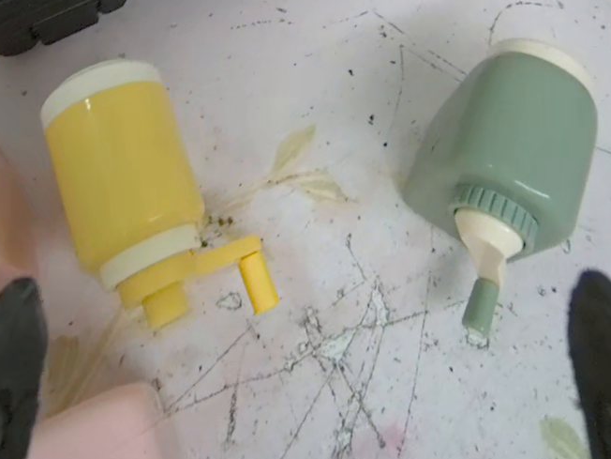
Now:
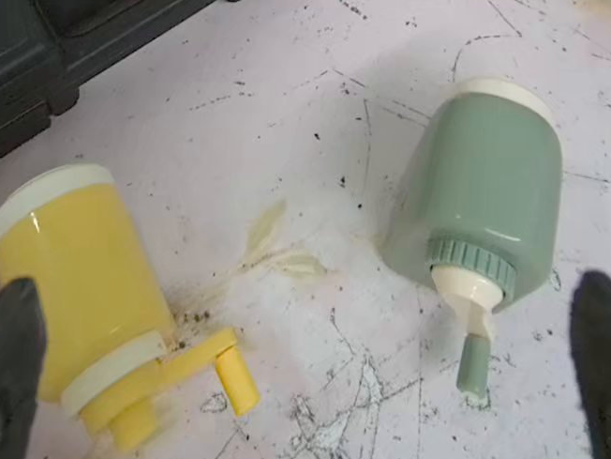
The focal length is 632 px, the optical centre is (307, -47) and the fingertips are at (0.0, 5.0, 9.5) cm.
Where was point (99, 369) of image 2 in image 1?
[138, 250]
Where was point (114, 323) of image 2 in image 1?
[155, 211]
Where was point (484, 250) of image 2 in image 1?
[511, 201]
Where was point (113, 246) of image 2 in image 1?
[159, 140]
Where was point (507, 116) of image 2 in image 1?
[551, 79]
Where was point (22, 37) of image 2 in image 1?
out of view
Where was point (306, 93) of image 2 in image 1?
[345, 30]
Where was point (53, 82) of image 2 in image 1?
out of view
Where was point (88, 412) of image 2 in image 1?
[124, 287]
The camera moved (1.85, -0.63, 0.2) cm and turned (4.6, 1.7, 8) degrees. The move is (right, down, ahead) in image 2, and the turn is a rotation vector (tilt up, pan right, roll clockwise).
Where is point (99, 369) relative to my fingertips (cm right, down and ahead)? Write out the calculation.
In image 1: (138, 250)
Lens distortion: small
Without the rotation = (138, 250) rotated by (-4.6, -1.7, -8) degrees = (159, 341)
Shift in x = 159 - 99 = 60 px
Pixels from centre = 159 - 307 = -148 px
Depth = (focal length × move right - pixels from centre × move ahead) / shift = (632 × 1.85 - (-148) × 0.2) / 60 = (1169.2 - (-29.6)) / 60 = 1198.8 / 60 = 20.0 cm
Right of the camera ≈ -6.6 cm
Down from the camera ≈ 12.3 cm
Offset = (right, down, depth) - fingertips = (-6.6, 12.3, 20.0) - (0.0, 5.0, 9.5) = (-6.6, 7.3, 10.5) cm
Between the fingers? no
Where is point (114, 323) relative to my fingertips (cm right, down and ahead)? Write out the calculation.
In image 1: (155, 211)
Lens distortion: small
Without the rotation = (155, 211) rotated by (-4.6, -1.7, -8) degrees = (172, 295)
Shift in x = 172 - 114 = 58 px
Pixels from centre = 172 - 307 = -135 px
Depth = (focal length × move right - pixels from centre × move ahead) / shift = (632 × 1.85 - (-135) × 0.2) / 58 = (1169.2 - (-27)) / 58 = 1196.2 / 58 = 20.6 cm
Right of the camera ≈ -6.3 cm
Down from the camera ≈ 11.3 cm
Offset = (right, down, depth) - fingertips = (-6.3, 11.3, 20.6) - (0.0, 5.0, 9.5) = (-6.3, 6.3, 11.1) cm
Between the fingers? no
